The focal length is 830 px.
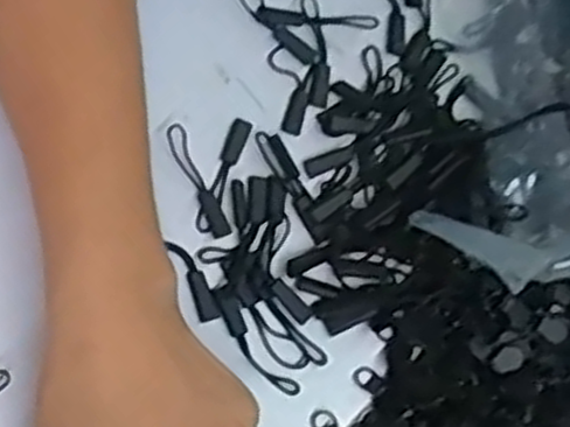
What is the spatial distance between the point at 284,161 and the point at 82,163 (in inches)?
5.32

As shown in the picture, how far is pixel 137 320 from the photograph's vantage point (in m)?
0.314

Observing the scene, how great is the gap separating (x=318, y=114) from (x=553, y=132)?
10.5 cm

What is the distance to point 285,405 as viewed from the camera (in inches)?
15.45

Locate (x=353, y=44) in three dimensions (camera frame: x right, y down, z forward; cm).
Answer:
(3.1, -8.8, 46.4)

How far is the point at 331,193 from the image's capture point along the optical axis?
0.430m

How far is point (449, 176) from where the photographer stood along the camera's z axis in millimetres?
439

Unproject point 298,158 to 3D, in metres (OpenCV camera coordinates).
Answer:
(0.004, -0.027, 0.433)

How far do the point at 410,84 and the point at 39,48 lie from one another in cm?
20.7

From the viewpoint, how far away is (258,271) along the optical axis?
1.321 ft

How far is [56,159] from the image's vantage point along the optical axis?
0.325m

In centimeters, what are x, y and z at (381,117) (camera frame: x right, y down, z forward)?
(4.3, -4.7, 44.1)

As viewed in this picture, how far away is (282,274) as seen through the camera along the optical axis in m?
0.407

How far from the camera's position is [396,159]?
449 mm

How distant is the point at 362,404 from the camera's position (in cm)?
40.1
